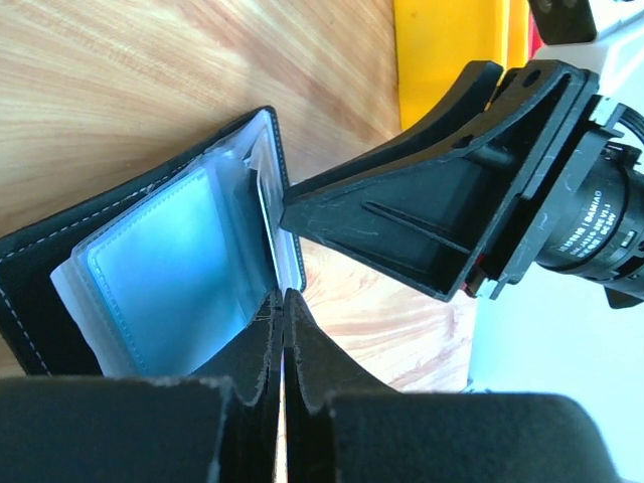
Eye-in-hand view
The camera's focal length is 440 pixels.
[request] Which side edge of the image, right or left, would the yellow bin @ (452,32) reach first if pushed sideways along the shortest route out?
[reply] right
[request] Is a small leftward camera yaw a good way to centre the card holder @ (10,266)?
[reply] yes
